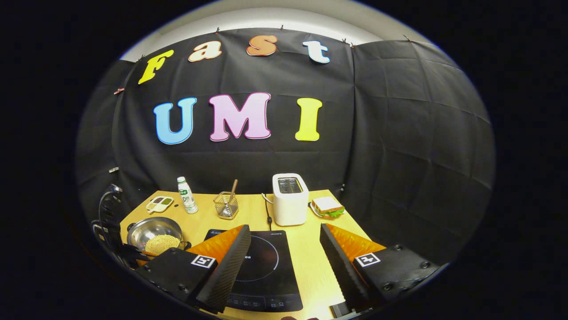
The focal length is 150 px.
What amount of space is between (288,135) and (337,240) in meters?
0.837

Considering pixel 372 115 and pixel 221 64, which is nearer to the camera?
pixel 221 64

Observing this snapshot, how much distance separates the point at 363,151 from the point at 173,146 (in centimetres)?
132.3

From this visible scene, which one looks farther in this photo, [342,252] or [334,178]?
[334,178]

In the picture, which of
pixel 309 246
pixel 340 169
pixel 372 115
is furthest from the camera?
pixel 340 169

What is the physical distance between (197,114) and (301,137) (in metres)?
0.704

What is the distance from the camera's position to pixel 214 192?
2.893 ft

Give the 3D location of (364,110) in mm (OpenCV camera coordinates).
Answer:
(600, -452, 879)

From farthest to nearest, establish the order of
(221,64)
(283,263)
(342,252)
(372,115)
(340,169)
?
(340,169) > (372,115) > (221,64) > (283,263) > (342,252)

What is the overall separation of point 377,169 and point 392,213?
14.09 inches

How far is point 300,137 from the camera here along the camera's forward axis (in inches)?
35.83

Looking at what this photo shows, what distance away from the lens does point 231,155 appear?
84.3 cm

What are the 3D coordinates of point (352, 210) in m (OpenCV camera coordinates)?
(0.547, 0.425, 1.006)

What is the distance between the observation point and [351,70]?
879 millimetres

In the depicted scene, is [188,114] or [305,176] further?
[305,176]

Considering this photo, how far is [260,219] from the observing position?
56.3cm

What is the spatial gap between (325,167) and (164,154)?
1157 mm

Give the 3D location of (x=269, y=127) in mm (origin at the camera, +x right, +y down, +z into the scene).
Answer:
(-95, -253, 848)

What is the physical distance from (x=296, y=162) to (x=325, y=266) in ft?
2.407

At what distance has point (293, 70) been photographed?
0.783 metres

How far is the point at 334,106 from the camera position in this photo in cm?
91.1

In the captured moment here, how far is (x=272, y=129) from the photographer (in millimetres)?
856

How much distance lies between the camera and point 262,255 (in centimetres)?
31.6
